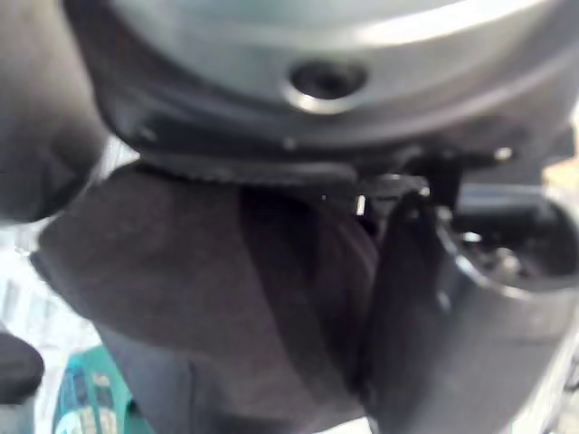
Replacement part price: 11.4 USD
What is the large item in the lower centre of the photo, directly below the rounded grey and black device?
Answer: It appears to be a piece of dark fabric.
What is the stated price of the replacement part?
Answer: 11.4 USD
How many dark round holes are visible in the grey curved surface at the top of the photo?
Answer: There is one dark round hole.
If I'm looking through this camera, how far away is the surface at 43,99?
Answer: Approx. 4.7in.
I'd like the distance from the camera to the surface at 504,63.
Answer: Approx. 1.6in.
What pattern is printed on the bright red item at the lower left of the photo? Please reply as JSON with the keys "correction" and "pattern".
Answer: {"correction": "The item at the lower left is teal, not red.", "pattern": "pale, light-coloured markings"}
